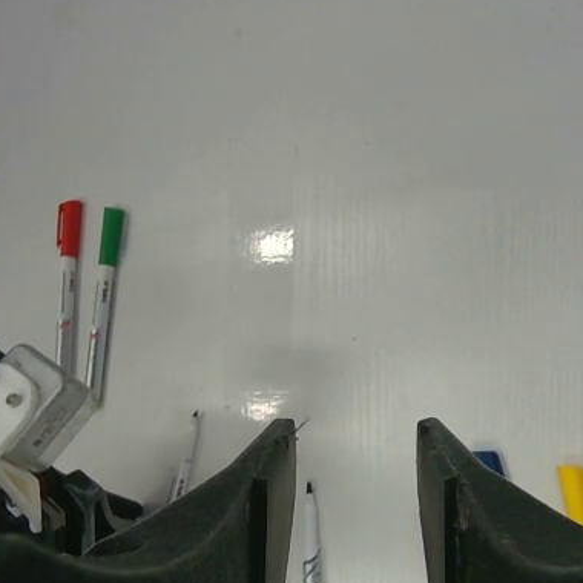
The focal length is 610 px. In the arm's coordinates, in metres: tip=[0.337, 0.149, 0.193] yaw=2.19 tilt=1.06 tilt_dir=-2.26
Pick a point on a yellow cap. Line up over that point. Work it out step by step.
Yellow cap: pixel (576, 477)
Where the gripper would land: (503, 429)
Offset right in the picture ≈ 0.036 m
Offset up in the picture ≈ -0.023 m
Picture right, in the arm's axes = (cos(yaw), sin(yaw)) = (cos(2.19), sin(2.19)) = (-0.580, 0.814)
Picture up, in the arm's axes = (-sin(yaw), cos(yaw)) = (-0.814, -0.580)
Move = offset right × picture right + offset up × picture up = 0.036 × (-0.580, 0.814) + (-0.023) × (-0.814, -0.580) = (-0.002, 0.043) m
Target = tip + move = (0.337, 0.149) + (-0.002, 0.043) = (0.335, 0.192) m
Length of the move = √((-0.002)² + 0.043²) = 0.043 m
Lined up before the move (within 0.02 m)? 0.043 ≥ 0.02, so no
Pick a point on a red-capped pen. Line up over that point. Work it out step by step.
Red-capped pen: pixel (71, 209)
Where the gripper would land: (503, 429)
Offset right in the picture ≈ -0.299 m
Offset up in the picture ≈ 0.158 m
Picture right, in the arm's axes = (cos(yaw), sin(yaw)) = (cos(2.19), sin(2.19)) = (-0.580, 0.814)
Picture up, in the arm's axes = (-sin(yaw), cos(yaw)) = (-0.814, -0.580)
Move = offset right × picture right + offset up × picture up = -0.299 × (-0.580, 0.814) + 0.158 × (-0.814, -0.580) = (0.045, -0.335) m
Target = tip + move = (0.337, 0.149) + (0.045, -0.335) = (0.382, -0.186) m
Length of the move = √(0.045² + (-0.335)²) = 0.338 m
Lined up before the move (within 0.02 m)? 0.338 ≥ 0.02, so no
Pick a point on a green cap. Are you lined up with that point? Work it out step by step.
Green cap: pixel (112, 224)
Where the gripper would land: (503, 429)
Offset right in the picture ≈ -0.260 m
Offset up in the picture ≈ 0.141 m
Picture right, in the arm's axes = (cos(yaw), sin(yaw)) = (cos(2.19), sin(2.19)) = (-0.580, 0.814)
Picture up, in the arm's axes = (-sin(yaw), cos(yaw)) = (-0.814, -0.580)
Move = offset right × picture right + offset up × picture up = -0.260 × (-0.580, 0.814) + 0.141 × (-0.814, -0.580) = (0.036, -0.293) m
Target = tip + move = (0.337, 0.149) + (0.036, -0.293) = (0.373, -0.144) m
Length of the move = √(0.036² + (-0.293)²) = 0.295 m
Lined up (within 0.02 m)? 0.295 ≥ 0.02, so no
